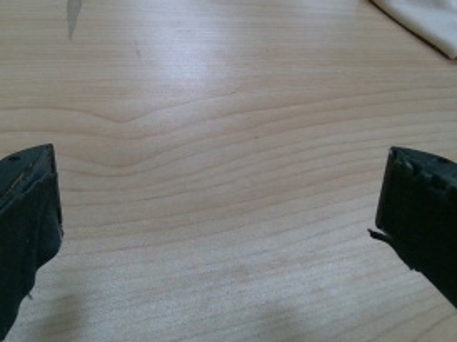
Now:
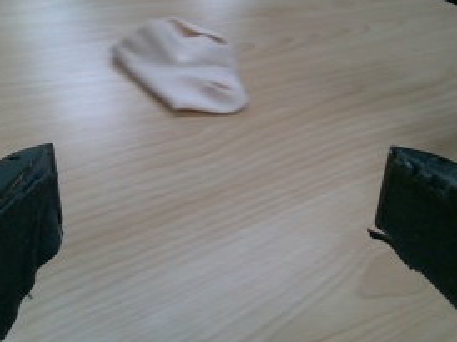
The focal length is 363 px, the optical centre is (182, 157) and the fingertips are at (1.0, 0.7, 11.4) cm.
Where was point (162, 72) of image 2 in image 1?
[432, 16]
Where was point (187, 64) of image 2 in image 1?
out of view
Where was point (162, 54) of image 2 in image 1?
out of view
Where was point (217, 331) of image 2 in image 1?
out of view
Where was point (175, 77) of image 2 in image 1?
[449, 23]
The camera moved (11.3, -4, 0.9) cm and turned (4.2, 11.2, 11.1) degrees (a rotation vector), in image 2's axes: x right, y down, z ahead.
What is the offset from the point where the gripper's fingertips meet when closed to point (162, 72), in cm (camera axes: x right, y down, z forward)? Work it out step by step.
Match in image 1: (432, 16)
Lens distortion: small
Without the rotation = (432, 16) rotated by (-4.2, -11.2, -11.1) degrees = (310, 24)
Shift in x = 310 - 162 = 148 px
Pixels from centre = 310 - 182 = 128 px
Depth = (focal length * move right - pixels from centre * move ahead) / shift = (363 * 11.3 - 128 * 0.9) / 148 = (4101.9 - 115.2) / 148 = 3986.7 / 148 = 26.9 cm
Right of the camera = (x - centre x) * depth / focal length = (162 - 182) * 26.9 / 363 = -1.5 cm
Down from the camera = (y - centre y) * depth / focal length = (72 - 157) * 26.9 / 363 = -6.3 cm
Offset = (right, down, depth) - fingertips = (-1.5, -6.3, 26.9) - (1.0, 0.7, 11.4) = (-2.5, -7.0, 15.5) cm
Between the fingers? no
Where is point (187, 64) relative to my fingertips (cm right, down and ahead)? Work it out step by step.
Match in image 1: out of view, so can't triangulate
Depth ~ 27.5 cm
Right of the camera = (x - centre x) * depth / focal length = (187 - 182) * 27.5 / 363 = 0.4 cm
Down from the camera = (y - centre y) * depth / focal length = (64 - 157) * 27.5 / 363 = -7.0 cm
Offset = (right, down, depth) - fingertips = (0.4, -7.0, 27.5) - (1.0, 0.7, 11.4) = (-0.6, -7.7, 16.1) cm
Between the fingers? no
